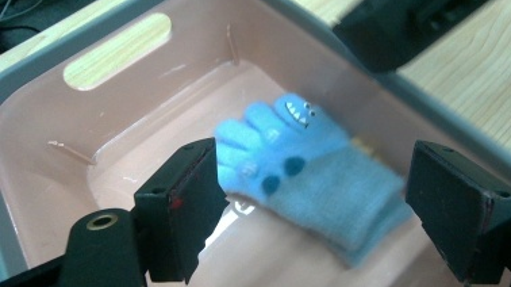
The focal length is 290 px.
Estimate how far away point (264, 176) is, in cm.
18.9
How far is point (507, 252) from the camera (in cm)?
6.9
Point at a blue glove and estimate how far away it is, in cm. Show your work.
Pixel: (307, 168)
Endpoints: (224, 121), (398, 223)
Apparent size = √((398 − 224)² + (223 − 121)²) = 202 px
True size ≈ 13.8 cm
Distance from the camera = focal length × true size / apparent size = 290 × 13.8 / 202 = 19.8 cm
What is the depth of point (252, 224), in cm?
20.4
